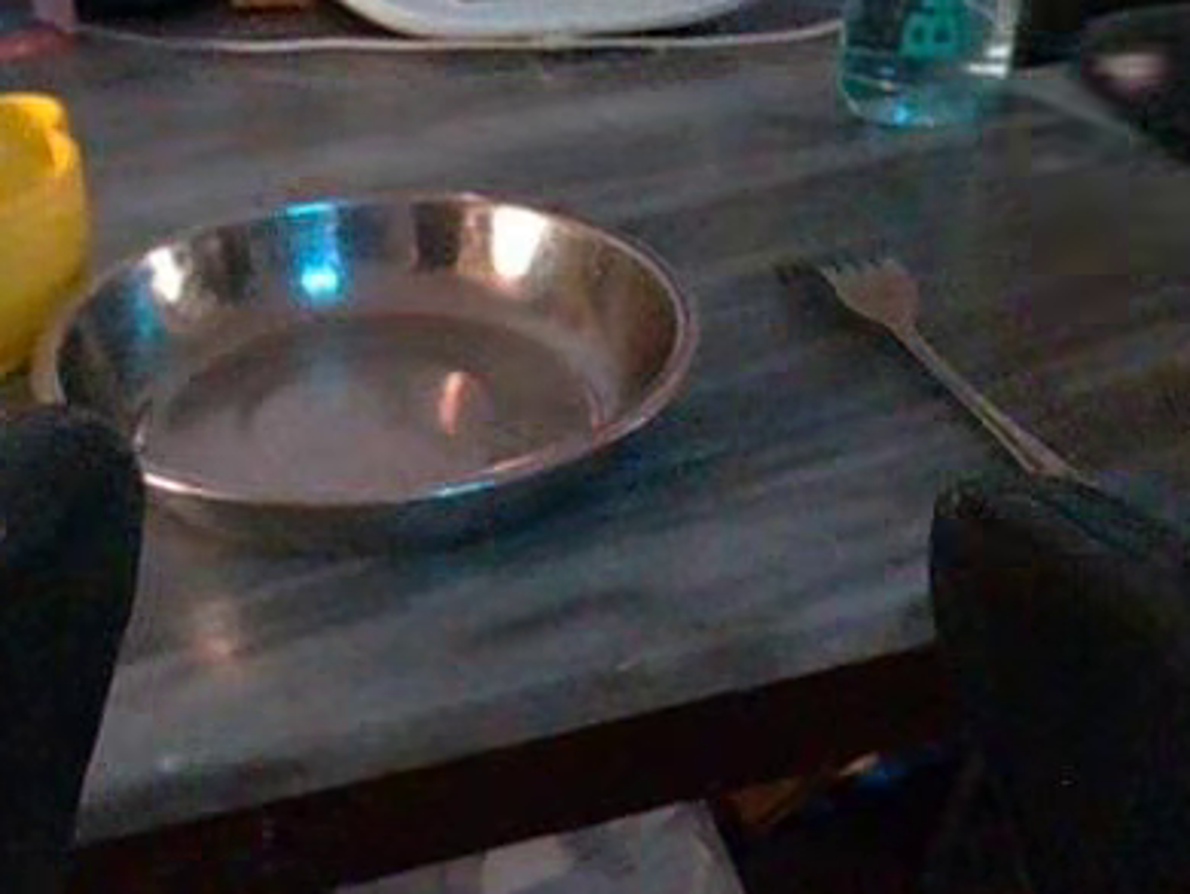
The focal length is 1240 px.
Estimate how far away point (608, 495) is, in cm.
28.6
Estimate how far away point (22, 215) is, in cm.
30.6
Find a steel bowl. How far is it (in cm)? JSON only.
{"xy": [355, 373], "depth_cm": 33.3}
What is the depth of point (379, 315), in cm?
35.4
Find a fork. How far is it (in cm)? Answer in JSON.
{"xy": [877, 285], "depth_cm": 35.8}
